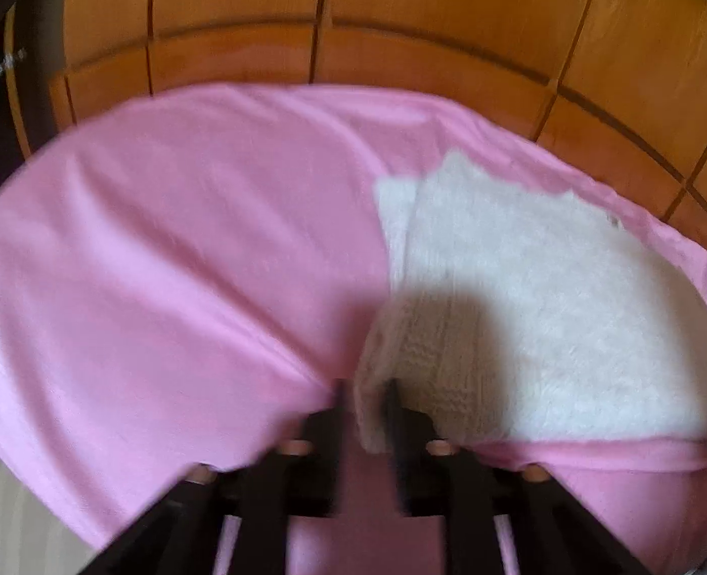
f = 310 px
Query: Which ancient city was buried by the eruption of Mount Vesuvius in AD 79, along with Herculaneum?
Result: Pompeii
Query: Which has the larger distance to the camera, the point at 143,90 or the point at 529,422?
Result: point at 143,90
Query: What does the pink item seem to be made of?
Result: Soft fabric
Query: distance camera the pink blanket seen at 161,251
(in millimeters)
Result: 173
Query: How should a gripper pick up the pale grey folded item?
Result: Pinch several layers together and lift slowly so that it doesn't unfold.
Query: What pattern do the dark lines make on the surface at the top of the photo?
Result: A curved grid
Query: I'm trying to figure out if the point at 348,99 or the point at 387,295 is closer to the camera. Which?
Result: point at 387,295
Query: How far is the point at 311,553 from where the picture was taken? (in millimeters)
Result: 90
